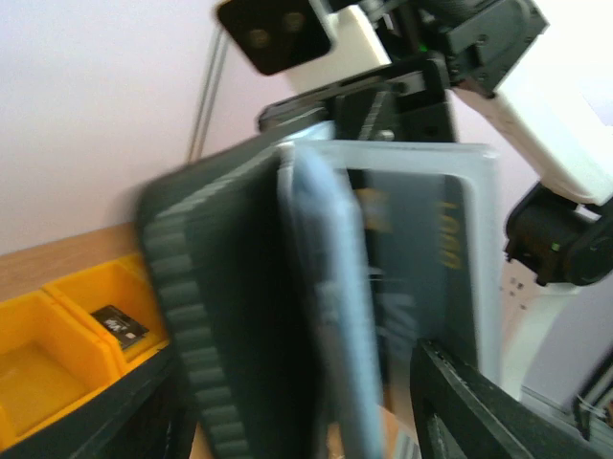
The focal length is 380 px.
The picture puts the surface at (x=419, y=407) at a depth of 3.5 inches.
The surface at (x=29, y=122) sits 23.0 inches from the camera.
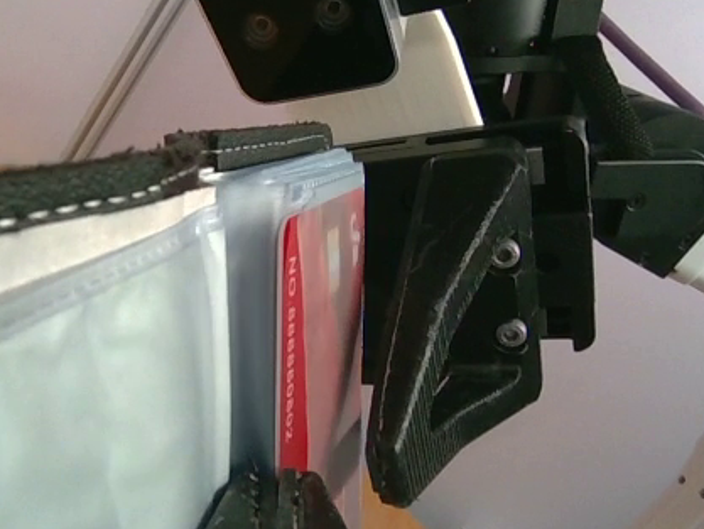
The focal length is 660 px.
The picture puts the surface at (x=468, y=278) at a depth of 5.5 inches.
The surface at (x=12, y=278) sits 2.5 inches from the camera.
